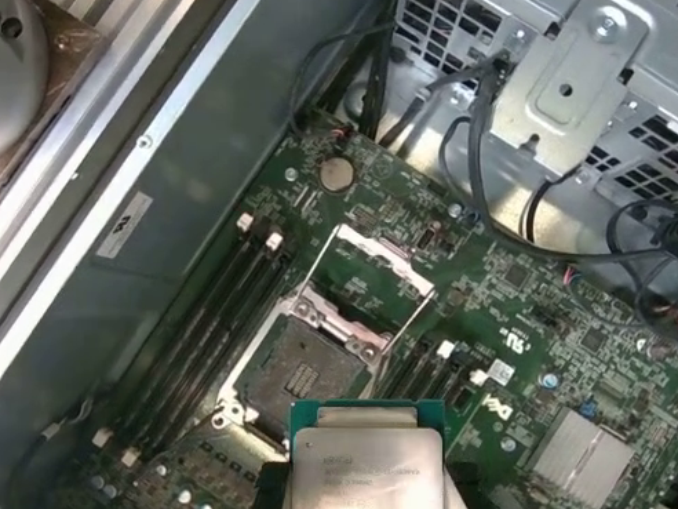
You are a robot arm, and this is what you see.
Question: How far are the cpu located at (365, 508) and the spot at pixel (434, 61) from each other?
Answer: 27.1 centimetres

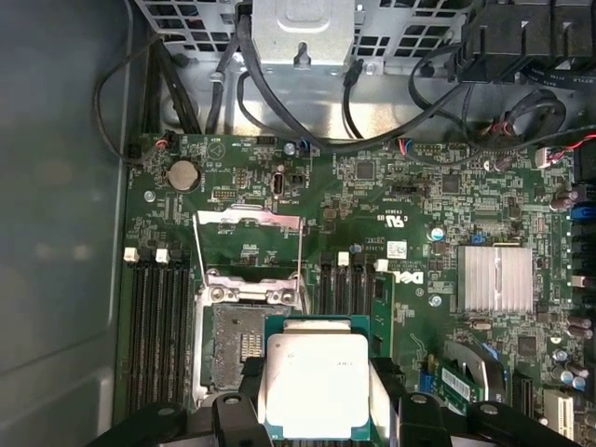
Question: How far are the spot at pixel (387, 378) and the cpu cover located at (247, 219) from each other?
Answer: 14.7 centimetres

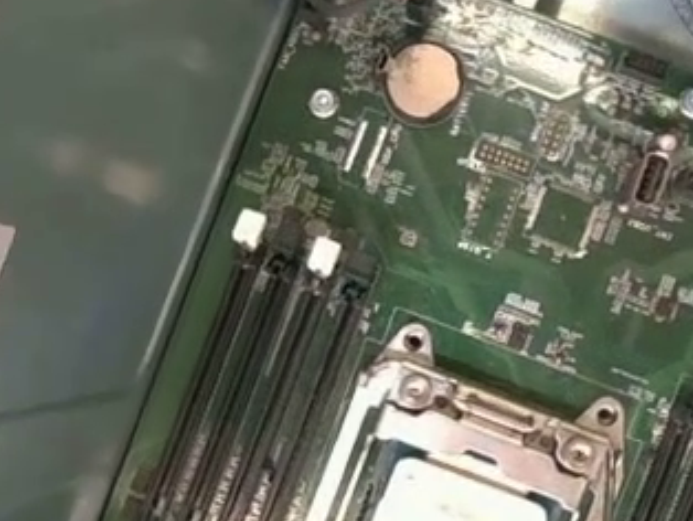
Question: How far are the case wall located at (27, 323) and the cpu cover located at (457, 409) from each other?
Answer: 11.6 centimetres

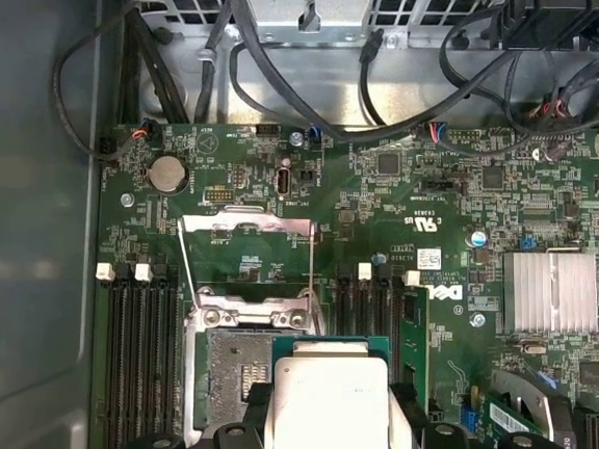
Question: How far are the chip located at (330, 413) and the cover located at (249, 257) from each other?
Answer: 10.1 centimetres

